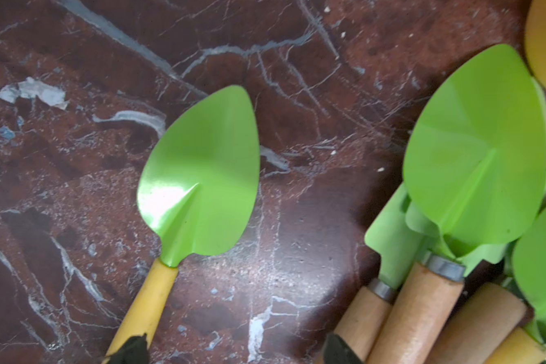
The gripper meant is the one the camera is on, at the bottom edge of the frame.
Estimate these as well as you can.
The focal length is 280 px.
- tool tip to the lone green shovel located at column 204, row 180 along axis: 10 cm.
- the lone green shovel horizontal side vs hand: Left.
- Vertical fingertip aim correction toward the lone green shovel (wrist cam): Up.
